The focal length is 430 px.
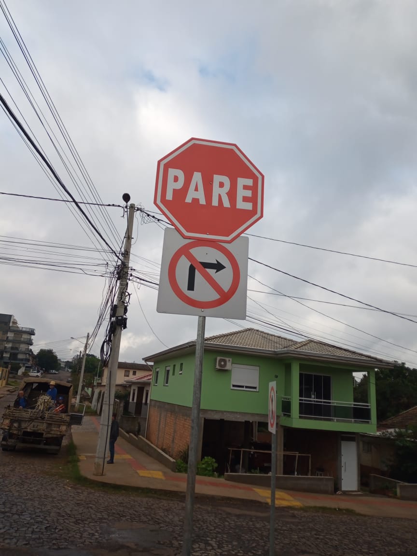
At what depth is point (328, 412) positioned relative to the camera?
59.6 feet

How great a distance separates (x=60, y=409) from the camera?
52.5 ft

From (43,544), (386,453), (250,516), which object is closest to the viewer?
(43,544)

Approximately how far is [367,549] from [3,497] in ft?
23.8

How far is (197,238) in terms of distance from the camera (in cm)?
280

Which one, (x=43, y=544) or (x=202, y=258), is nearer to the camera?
(x=202, y=258)

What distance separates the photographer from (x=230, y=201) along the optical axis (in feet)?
9.70

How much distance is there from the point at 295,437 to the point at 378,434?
4760 millimetres

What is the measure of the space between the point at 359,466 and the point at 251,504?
9357 mm

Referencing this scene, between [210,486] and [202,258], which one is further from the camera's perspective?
[210,486]

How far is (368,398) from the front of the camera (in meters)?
19.6

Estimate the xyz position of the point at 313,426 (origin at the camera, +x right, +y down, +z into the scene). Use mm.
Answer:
(4311, 6115, 17547)

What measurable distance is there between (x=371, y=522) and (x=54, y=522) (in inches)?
322

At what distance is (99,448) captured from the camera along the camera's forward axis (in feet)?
40.1

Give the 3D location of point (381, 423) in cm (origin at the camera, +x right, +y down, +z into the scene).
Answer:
(1105, 935, 2738)

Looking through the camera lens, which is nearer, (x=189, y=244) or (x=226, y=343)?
(x=189, y=244)

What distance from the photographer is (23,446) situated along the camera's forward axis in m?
16.6

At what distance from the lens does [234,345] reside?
18062 mm

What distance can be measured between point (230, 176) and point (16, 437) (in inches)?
591

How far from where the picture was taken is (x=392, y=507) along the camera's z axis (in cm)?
1417

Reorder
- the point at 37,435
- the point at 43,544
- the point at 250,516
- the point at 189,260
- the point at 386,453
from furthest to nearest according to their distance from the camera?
the point at 386,453
the point at 37,435
the point at 250,516
the point at 43,544
the point at 189,260

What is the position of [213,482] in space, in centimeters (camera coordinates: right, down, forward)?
(15, 662, 1384)

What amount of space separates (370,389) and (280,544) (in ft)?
43.2
